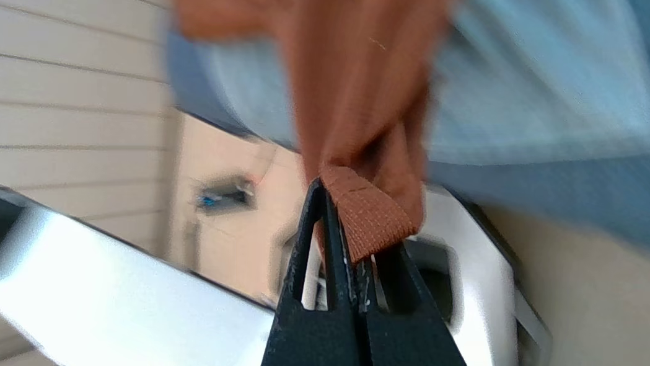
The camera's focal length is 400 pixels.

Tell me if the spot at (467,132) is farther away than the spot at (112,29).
no
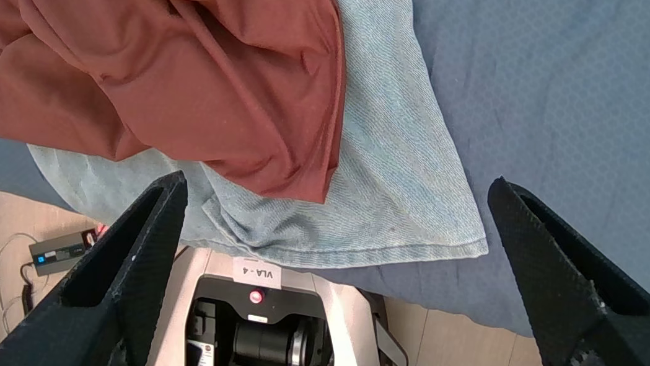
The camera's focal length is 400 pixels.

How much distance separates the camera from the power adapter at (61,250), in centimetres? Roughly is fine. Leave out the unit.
126
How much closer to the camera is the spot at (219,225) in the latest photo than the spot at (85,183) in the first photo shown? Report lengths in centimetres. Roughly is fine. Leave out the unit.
93
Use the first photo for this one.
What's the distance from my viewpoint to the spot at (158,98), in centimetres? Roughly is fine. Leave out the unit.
148
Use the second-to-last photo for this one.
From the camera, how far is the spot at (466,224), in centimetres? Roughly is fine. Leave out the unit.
72
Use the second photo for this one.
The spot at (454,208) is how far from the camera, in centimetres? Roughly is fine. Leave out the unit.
35
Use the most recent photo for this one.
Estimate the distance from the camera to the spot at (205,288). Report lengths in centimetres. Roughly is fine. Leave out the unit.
85
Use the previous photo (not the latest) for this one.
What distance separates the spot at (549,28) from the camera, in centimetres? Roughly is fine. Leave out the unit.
33
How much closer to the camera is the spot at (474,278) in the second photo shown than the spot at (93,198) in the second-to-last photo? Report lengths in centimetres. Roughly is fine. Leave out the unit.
100
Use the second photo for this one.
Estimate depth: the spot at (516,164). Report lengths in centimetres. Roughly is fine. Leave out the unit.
34
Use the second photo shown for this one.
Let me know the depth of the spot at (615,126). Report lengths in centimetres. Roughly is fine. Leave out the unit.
32
